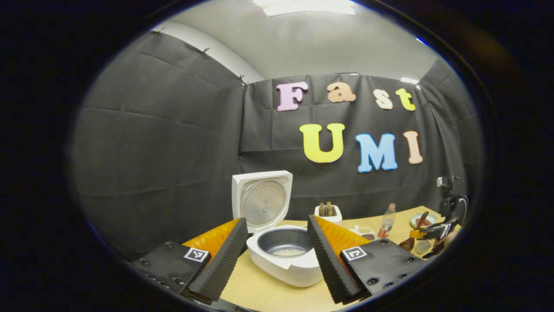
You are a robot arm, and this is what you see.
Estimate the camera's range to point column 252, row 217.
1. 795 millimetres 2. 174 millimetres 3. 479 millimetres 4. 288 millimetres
3. 479 millimetres
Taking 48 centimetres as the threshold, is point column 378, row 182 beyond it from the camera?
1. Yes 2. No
1. Yes
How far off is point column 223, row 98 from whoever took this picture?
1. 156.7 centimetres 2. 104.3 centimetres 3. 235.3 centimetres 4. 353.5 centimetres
2. 104.3 centimetres
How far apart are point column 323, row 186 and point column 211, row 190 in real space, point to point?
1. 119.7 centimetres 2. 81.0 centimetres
2. 81.0 centimetres
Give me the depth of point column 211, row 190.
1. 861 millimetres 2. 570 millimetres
1. 861 millimetres
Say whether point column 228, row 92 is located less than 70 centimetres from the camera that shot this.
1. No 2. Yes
1. No
